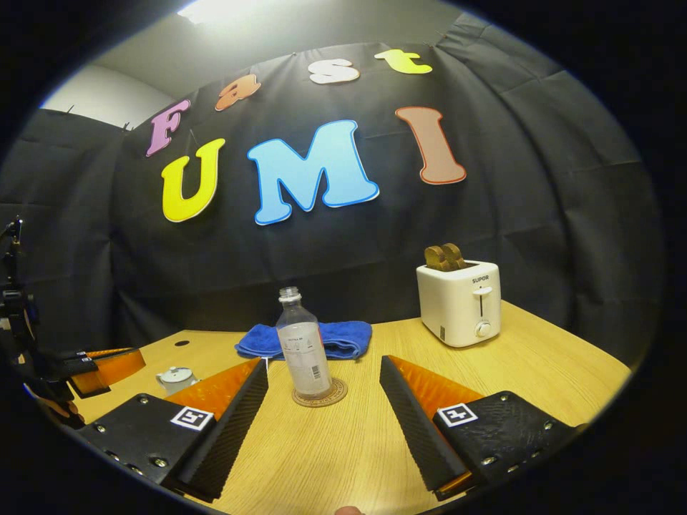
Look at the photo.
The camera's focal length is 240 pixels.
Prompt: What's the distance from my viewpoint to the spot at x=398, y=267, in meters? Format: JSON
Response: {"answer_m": 0.567}

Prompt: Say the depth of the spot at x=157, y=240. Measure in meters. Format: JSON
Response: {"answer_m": 0.619}

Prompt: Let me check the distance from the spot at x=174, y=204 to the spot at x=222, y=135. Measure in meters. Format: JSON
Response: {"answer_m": 0.324}

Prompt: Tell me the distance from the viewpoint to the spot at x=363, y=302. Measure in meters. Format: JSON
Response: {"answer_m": 0.588}

